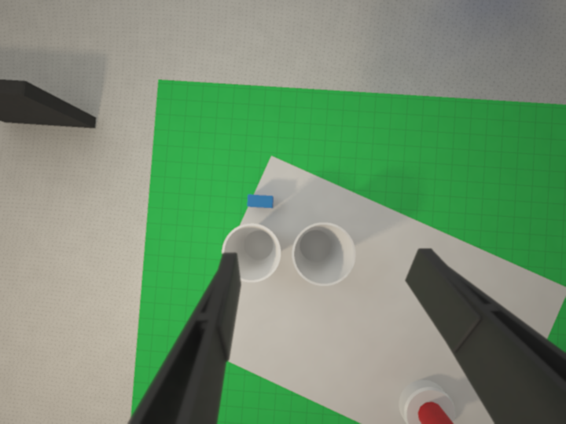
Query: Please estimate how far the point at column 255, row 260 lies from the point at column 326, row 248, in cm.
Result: about 13.3 centimetres
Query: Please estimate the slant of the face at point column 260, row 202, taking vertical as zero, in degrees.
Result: about 90°
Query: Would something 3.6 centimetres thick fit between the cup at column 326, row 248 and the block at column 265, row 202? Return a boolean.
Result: true
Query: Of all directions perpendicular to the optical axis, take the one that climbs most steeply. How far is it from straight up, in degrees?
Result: about 89°
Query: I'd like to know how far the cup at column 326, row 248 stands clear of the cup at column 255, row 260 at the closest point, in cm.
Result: about 1.7 centimetres
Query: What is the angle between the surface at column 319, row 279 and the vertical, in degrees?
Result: about 9°
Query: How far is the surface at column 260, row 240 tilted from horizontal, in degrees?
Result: about 0°
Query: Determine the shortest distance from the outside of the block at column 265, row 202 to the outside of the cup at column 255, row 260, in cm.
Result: about 3.5 centimetres
